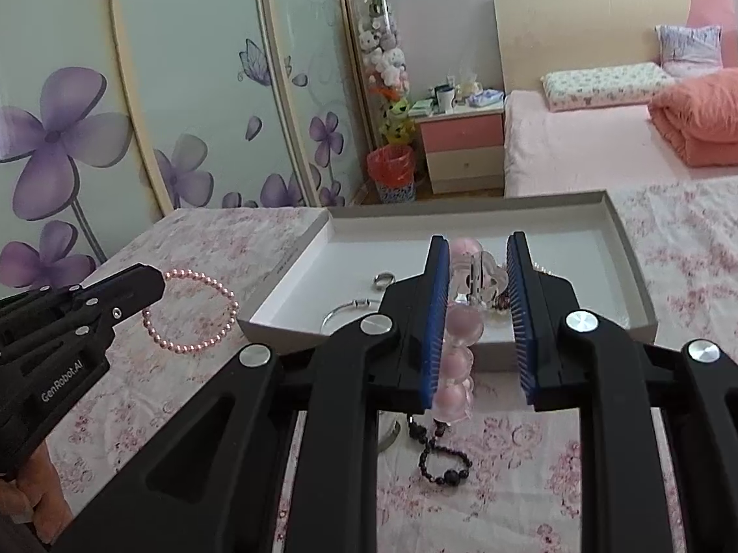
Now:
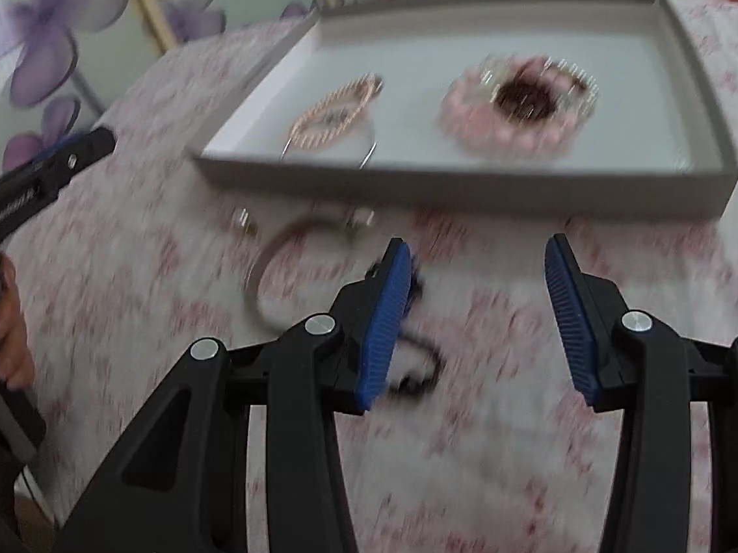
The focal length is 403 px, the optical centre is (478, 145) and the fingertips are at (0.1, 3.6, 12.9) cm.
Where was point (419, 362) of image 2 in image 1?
[454, 464]
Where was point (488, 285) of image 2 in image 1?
[494, 415]
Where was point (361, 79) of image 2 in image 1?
[374, 273]
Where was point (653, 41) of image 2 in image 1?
[600, 232]
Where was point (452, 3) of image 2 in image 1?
[438, 209]
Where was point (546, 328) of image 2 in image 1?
[537, 435]
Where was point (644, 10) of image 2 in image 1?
[592, 208]
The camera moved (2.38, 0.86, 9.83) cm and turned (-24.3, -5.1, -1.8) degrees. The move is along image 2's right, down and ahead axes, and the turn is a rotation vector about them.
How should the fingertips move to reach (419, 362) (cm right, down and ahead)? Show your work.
In image 1: (454, 464)
Lens distortion: too large to triangulate
Estimated depth ≈ 14.5 cm
Right of the camera ≈ -2.4 cm
Down from the camera ≈ 8.8 cm
Offset = (right, down, depth) - fingertips = (-2.4, 8.8, 14.5) - (0.1, 3.6, 12.9) = (-2.5, 5.2, 1.6) cm
Between the fingers? no
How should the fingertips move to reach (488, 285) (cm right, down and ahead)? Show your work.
In image 1: (494, 415)
Lens distortion: too large to triangulate
Estimated depth ≈ 16.8 cm
Right of the camera ≈ 0.4 cm
Down from the camera ≈ 6.1 cm
Offset = (right, down, depth) - fingertips = (0.4, 6.1, 16.8) - (0.1, 3.6, 12.9) = (0.3, 2.5, 3.9) cm
Between the fingers? no
